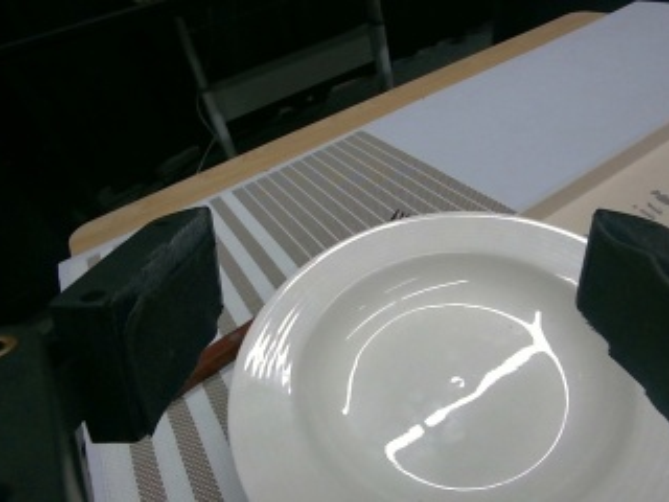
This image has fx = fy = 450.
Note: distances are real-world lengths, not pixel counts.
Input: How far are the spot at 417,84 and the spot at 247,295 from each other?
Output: 0.408 m
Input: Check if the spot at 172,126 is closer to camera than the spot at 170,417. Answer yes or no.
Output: No
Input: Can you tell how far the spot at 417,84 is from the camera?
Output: 0.590 m
